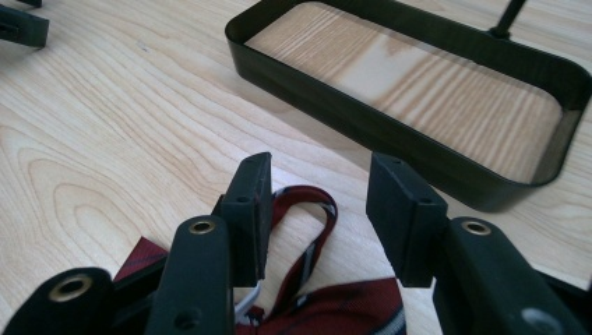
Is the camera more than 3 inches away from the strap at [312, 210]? Yes.
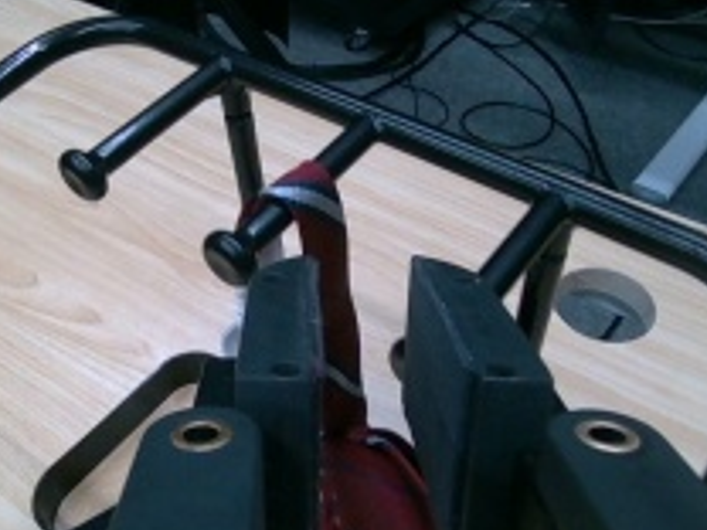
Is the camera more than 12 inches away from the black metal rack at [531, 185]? No.
